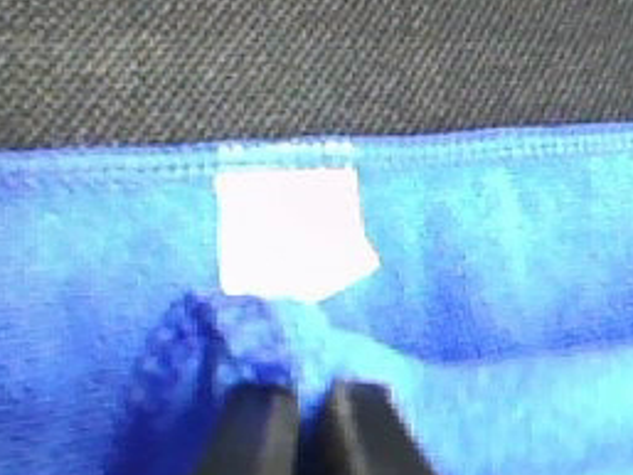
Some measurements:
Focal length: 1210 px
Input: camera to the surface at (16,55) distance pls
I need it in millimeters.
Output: 164 millimeters
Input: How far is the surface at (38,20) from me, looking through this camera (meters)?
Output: 0.167 meters
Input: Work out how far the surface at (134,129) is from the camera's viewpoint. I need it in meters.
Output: 0.169 meters
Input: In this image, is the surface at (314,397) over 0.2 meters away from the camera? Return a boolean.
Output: false
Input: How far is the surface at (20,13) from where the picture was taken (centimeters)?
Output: 16.6 centimeters
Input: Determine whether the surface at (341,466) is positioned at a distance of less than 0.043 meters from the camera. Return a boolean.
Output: false
